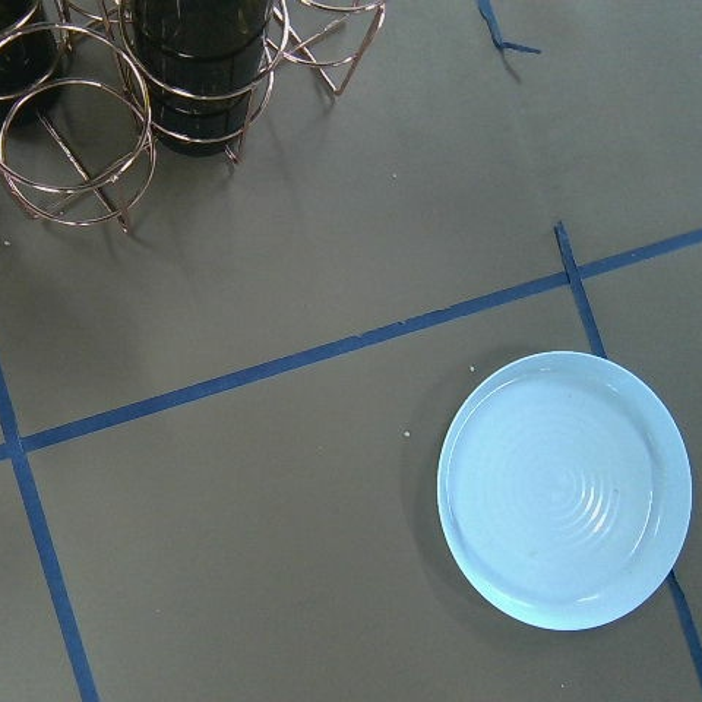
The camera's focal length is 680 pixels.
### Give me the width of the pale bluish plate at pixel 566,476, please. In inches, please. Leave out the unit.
7.1

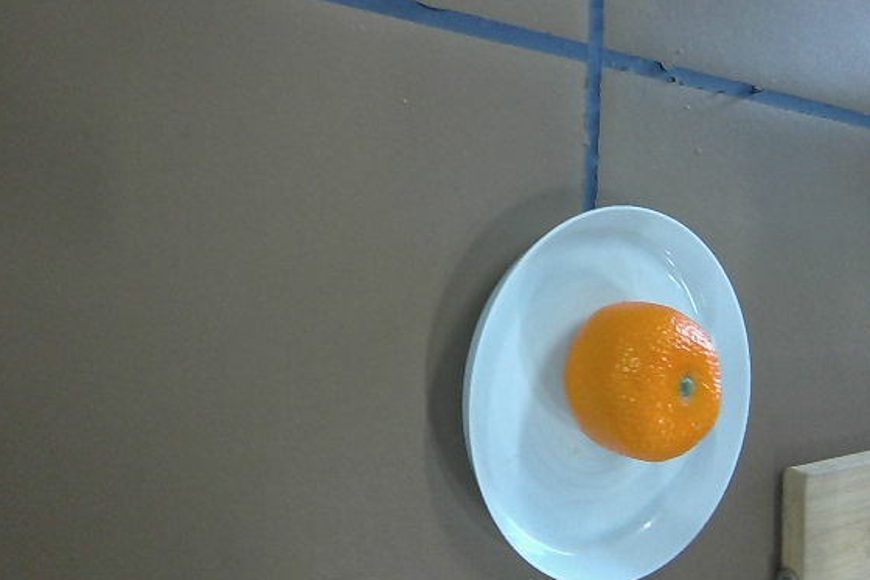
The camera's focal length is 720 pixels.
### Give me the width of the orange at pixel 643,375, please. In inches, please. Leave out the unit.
2.9

